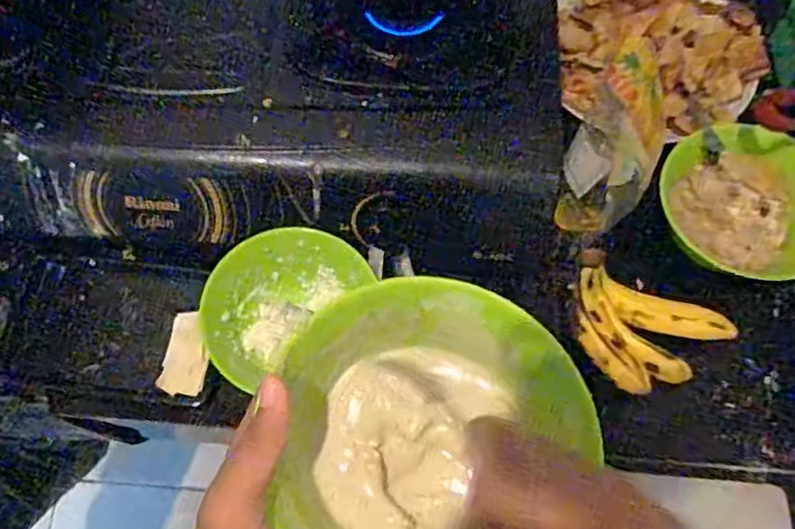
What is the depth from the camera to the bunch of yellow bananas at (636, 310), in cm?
55.2
